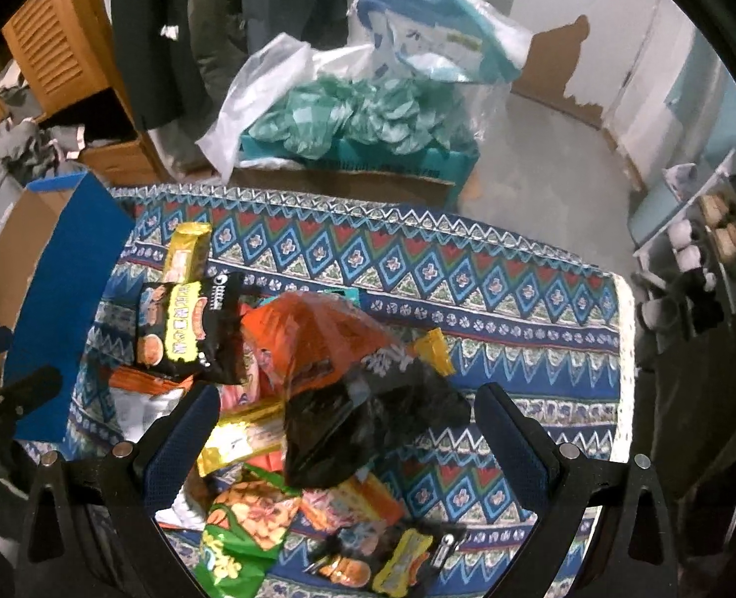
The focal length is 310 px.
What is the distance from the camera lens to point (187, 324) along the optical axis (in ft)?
0.677

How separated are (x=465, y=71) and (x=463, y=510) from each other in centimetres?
43.7

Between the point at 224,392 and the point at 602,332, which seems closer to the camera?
the point at 224,392

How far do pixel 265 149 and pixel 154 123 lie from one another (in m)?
0.296

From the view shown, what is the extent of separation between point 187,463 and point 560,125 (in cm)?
163.4

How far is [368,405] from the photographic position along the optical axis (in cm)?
12.9

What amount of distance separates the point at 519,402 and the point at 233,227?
0.343 m

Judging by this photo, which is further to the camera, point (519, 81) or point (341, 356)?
point (519, 81)

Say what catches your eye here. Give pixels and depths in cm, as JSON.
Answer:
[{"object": "green packet", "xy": [243, 538], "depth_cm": 15.5}]

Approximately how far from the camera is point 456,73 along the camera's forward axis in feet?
0.836

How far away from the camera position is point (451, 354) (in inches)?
10.84

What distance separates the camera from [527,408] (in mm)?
253

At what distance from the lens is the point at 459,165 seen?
1.323ft

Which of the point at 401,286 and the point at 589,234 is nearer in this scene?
the point at 401,286

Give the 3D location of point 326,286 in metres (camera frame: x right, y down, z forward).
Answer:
(-0.040, -0.012, 0.293)

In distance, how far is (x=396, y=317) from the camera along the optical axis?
282 millimetres

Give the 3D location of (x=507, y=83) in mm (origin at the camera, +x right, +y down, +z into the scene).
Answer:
(147, -219, 232)

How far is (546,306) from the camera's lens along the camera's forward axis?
0.281m
